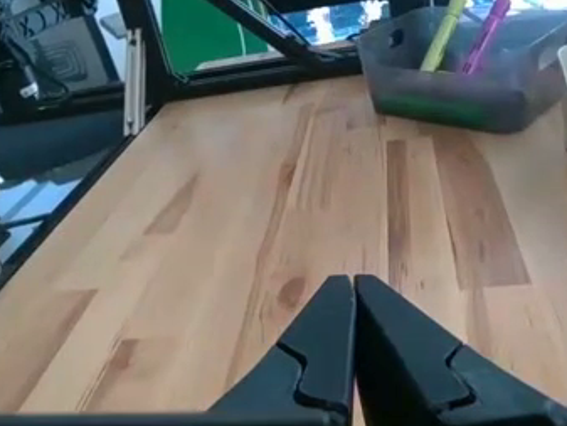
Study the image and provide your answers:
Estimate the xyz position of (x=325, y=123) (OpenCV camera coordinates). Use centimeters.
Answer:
(4.8, -10.0, 60.8)

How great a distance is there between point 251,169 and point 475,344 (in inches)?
12.14

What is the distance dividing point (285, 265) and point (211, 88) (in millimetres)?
446

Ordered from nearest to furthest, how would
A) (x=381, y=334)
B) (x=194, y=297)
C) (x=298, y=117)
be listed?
(x=381, y=334), (x=194, y=297), (x=298, y=117)

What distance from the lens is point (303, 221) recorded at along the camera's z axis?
0.445 m

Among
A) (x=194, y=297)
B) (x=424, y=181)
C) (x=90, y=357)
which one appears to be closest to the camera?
(x=90, y=357)

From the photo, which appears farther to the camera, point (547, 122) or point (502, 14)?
point (502, 14)

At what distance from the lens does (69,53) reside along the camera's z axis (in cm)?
183.6

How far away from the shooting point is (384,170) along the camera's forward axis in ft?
1.603

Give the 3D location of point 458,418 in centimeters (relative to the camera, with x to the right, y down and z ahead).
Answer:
(1.8, 2.1, 5.5)

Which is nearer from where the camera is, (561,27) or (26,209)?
(561,27)

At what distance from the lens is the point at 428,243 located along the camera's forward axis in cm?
38.6

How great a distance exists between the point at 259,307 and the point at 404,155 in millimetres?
223

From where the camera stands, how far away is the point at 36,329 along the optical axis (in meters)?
0.397

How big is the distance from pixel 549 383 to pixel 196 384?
19.0 cm

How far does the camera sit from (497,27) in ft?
1.815

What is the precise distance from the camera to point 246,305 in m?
0.370

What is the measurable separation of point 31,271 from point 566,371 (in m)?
0.407

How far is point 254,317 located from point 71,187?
32.3 centimetres

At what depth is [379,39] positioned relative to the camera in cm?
60.5

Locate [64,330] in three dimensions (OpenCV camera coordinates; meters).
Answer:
(-0.153, 0.082, 0.390)

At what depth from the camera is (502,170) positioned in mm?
446
